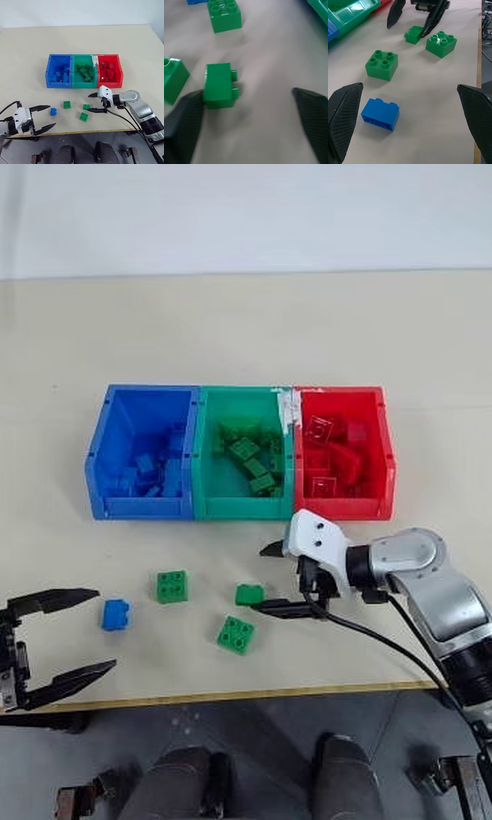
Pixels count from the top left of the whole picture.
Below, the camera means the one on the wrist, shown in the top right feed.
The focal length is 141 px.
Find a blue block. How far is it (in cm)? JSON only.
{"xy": [380, 114], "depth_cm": 12.8}
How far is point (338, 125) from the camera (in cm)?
6.4
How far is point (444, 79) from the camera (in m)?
0.174
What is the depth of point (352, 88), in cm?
8.5
